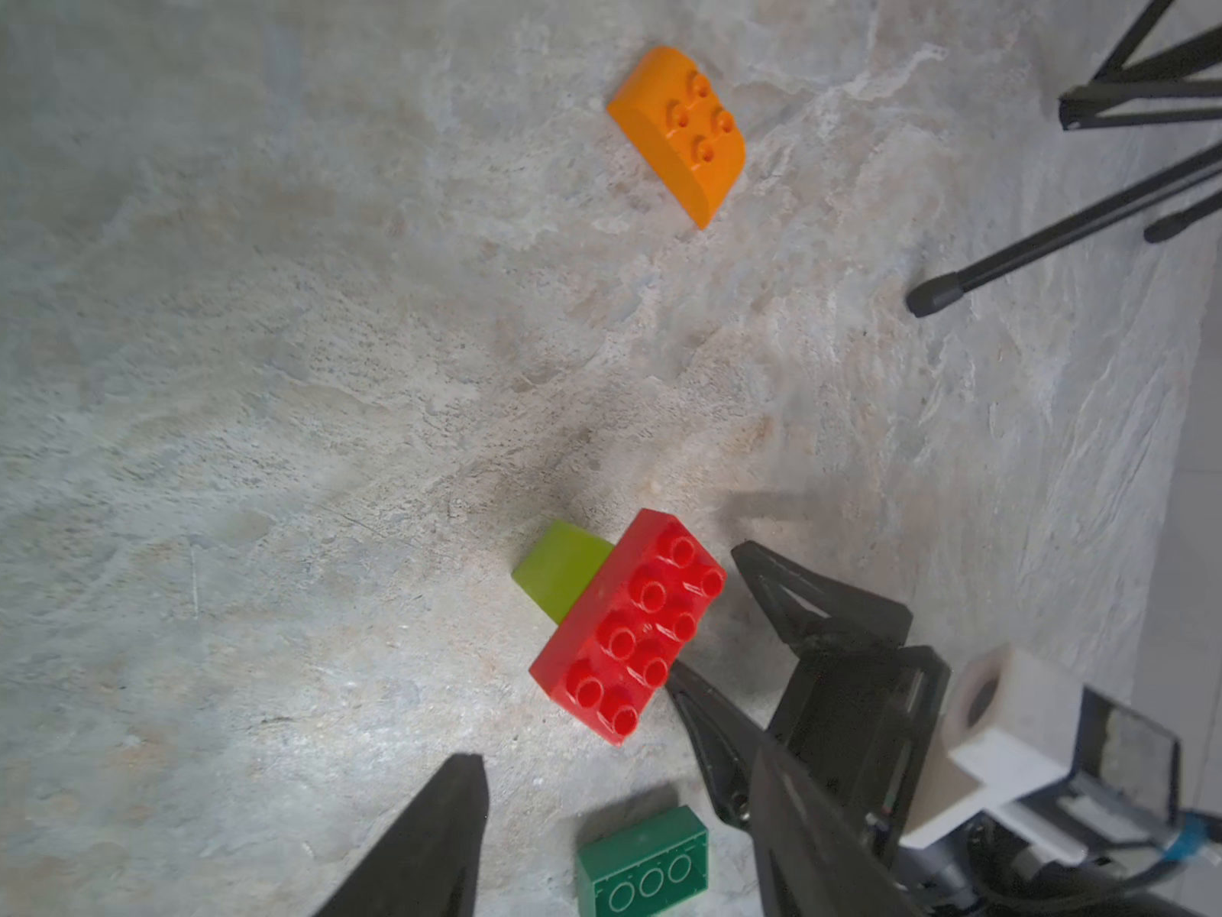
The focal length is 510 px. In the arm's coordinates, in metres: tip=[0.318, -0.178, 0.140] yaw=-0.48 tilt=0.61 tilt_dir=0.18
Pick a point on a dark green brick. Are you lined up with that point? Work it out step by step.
Dark green brick: pixel (639, 870)
Going straight down, the gripper lands at: (470, 584)
Error right in the image ≈ 0.068 m
Error up in the image ≈ -0.133 m
Image right, in the arm's axes = (cos(yaw), sin(yaw)) = (cos(-0.48), sin(-0.48)) = (0.887, -0.462)
Image up, in the arm's axes = (-sin(yaw), cos(yaw)) = (0.462, 0.887)
Move = error right × image right + error up × image up = 0.068 × (0.887, -0.462) + (-0.133) × (0.462, 0.887) = (-0.001, -0.149) m
New position = tip + move = (0.318, -0.178) + (-0.001, -0.149) = (0.317, -0.327) m
Length of the move = √((-0.001)² + (-0.149)²) = 0.149 m
Lined up (within 0.02 m)? 0.149 ≥ 0.02, so no
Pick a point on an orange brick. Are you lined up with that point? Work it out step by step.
Orange brick: pixel (670, 112)
Going straight down, the gripper lands at: (470, 584)
Error right in the image ≈ 0.079 m
Error up in the image ≈ 0.174 m
Image right, in the arm's axes = (cos(yaw), sin(yaw)) = (cos(-0.48), sin(-0.48)) = (0.887, -0.462)
Image up, in the arm's axes = (-sin(yaw), cos(yaw)) = (0.462, 0.887)
Move = error right × image right + error up × image up = 0.079 × (0.887, -0.462) + 0.174 × (0.462, 0.887) = (0.150, 0.118) m
New position = tip + move = (0.318, -0.178) + (0.150, 0.118) = (0.468, -0.060) m
Length of the move = √(0.150² + 0.118²) = 0.191 m
Lined up (within 0.02 m)? 0.191 ≥ 0.02, so no
